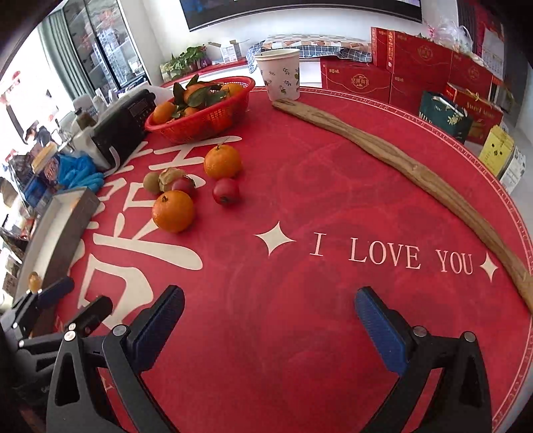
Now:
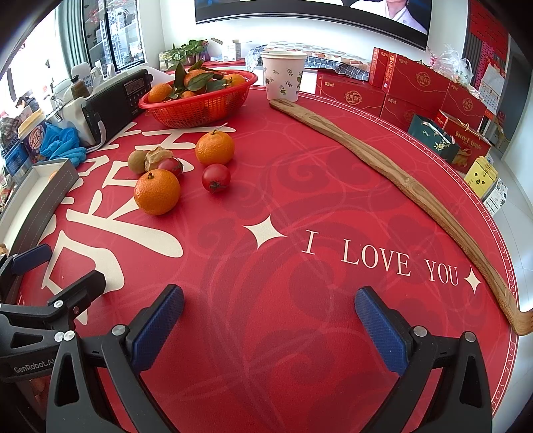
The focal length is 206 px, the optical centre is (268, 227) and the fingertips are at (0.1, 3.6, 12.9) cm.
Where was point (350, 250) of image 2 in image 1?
[357, 249]
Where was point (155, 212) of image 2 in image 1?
[173, 231]
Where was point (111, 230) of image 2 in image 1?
[136, 250]
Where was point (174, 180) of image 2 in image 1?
[186, 199]
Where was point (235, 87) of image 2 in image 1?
[233, 96]
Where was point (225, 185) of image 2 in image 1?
[234, 198]
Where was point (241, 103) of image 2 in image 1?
[244, 109]
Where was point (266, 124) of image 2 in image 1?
[271, 127]
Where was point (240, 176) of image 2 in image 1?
[249, 186]
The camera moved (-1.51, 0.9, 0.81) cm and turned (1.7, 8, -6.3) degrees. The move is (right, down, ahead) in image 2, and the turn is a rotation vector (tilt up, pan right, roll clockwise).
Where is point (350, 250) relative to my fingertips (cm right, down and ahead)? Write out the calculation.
Match in image 1: (357, 249)
Lens distortion: small
With the camera's turn undone = (357, 249) rotated by (-1.7, -8, 6.3) degrees = (322, 262)
Parallax in x = 322 - 350 = -28 px
Pixels from centre = 322 - 268 = 54 px
Depth = (focal length * move right - pixels from centre * move ahead) / parallax = (206 * (-1.51) - 54 * 0.81) / (-28) = (-311.06 - 43.74) / (-28) = -354.8 / (-28) = 12.7 cm
Right of the camera ~ 5.4 cm
Down from the camera ~ 1.5 cm
From the fingertips = (right, down, depth) - fingertips = (5.4, 1.5, 12.7) - (0.1, 3.6, 12.9) = (5.3, -2.1, -0.2) cm
Between the fingers? no
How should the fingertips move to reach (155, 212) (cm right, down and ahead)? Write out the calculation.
Match in image 1: (173, 231)
Lens distortion: too large to triangulate
Depth ~ 13.9 cm
Right of the camera ~ -8.6 cm
Down from the camera ~ -1.2 cm
From the fingertips = (right, down, depth) - fingertips = (-8.6, -1.2, 13.9) - (0.1, 3.6, 12.9) = (-8.7, -4.8, 1.0) cm
Between the fingers? no
